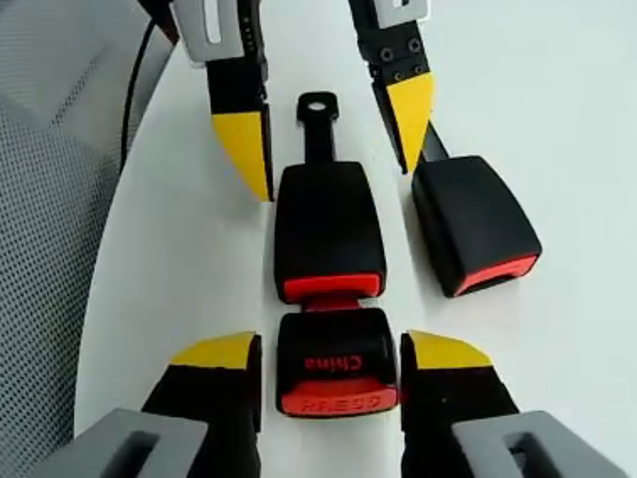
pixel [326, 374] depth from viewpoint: 133 mm
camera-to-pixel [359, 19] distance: 126 mm
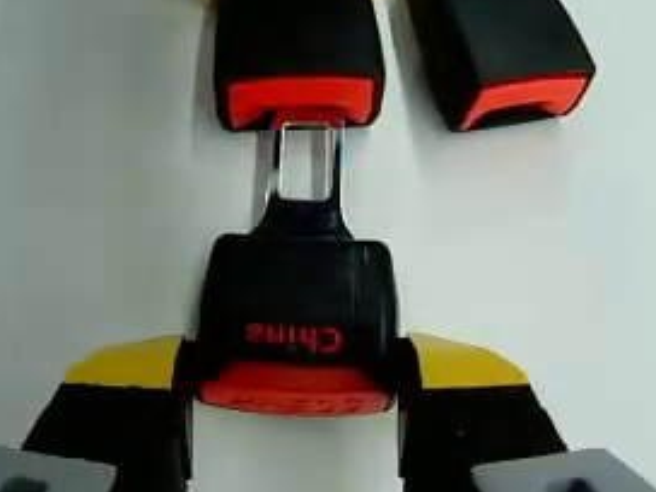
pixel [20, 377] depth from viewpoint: 132 mm
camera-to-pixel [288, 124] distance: 146 mm
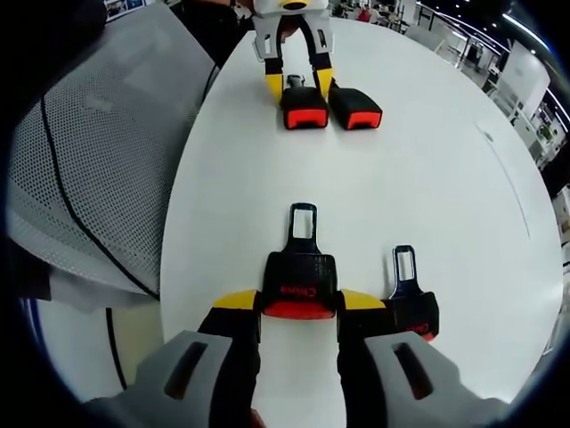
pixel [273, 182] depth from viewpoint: 179 mm
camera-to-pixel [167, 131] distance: 207 mm
